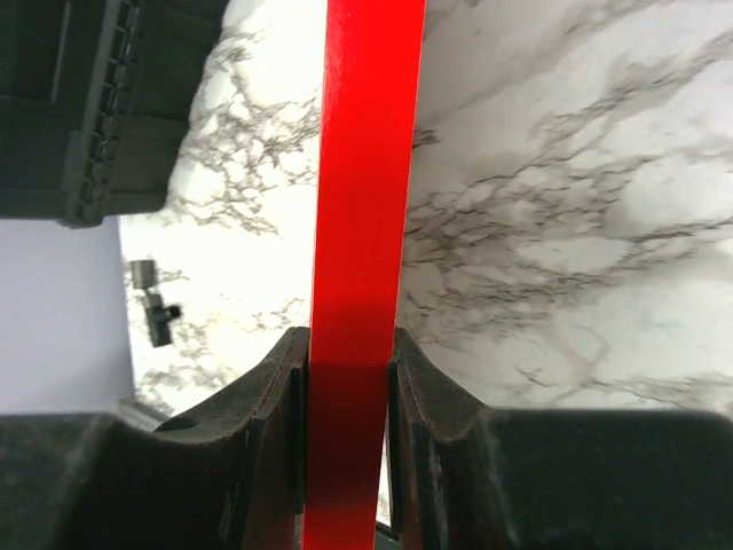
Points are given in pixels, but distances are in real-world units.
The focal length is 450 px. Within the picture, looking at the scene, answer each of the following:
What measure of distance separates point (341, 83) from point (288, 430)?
3.04 inches

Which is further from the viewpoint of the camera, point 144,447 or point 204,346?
point 204,346

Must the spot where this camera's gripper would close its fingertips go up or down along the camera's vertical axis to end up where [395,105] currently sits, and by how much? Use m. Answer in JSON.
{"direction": "up", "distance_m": 0.059}

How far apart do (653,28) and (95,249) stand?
76.4cm

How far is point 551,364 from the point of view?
33.7 cm

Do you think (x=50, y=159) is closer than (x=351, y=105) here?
No

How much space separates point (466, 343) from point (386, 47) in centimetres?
30.3

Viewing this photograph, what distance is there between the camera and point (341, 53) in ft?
0.332

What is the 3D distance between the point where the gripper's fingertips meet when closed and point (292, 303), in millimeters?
353

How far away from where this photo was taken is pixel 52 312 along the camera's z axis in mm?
676

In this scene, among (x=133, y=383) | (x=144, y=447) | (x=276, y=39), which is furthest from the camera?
(x=133, y=383)

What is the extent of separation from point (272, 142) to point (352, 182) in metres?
0.400

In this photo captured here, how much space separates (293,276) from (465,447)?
0.453 m

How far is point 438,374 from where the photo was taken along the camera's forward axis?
9.8cm

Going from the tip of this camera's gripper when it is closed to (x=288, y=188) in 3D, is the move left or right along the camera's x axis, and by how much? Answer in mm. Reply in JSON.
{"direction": "left", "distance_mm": 80}

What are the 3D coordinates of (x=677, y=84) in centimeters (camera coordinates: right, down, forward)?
(18.6, -11.7, 26.8)

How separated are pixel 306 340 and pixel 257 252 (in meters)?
0.409

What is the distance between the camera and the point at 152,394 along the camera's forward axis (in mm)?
712

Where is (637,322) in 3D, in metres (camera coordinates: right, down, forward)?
(0.180, 0.030, 0.299)

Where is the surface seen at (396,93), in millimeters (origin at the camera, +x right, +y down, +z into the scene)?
(6, -42, 102)

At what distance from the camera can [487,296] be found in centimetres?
35.8

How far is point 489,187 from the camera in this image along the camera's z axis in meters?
0.345

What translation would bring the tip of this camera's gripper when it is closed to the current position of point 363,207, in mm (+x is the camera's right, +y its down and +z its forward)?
(5, -36, -40)

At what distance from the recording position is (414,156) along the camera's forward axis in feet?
1.242

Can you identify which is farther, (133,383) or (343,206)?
(133,383)

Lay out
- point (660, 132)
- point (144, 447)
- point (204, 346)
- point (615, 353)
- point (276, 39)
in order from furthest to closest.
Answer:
point (204, 346) → point (276, 39) → point (615, 353) → point (660, 132) → point (144, 447)

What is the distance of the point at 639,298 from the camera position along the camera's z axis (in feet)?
0.971
